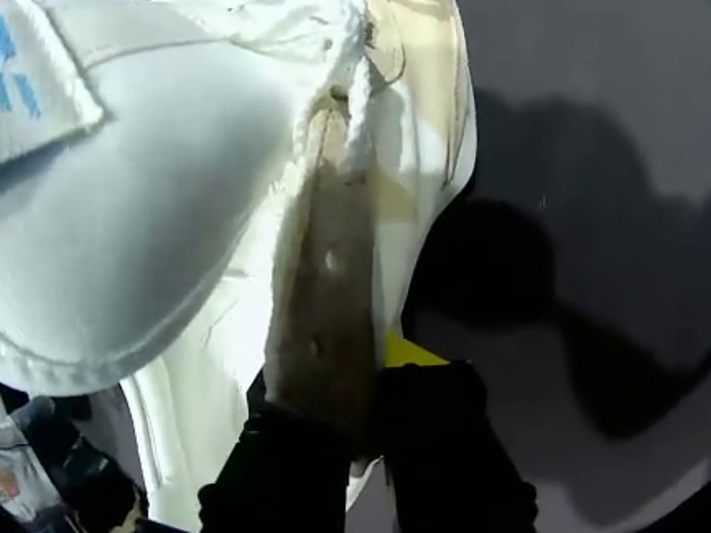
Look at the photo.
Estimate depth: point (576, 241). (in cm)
16cm.
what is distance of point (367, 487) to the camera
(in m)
0.21m.
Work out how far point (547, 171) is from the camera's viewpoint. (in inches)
6in.
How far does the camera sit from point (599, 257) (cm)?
15cm.
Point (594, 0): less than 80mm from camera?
No.
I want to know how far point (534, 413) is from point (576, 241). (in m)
0.10m.
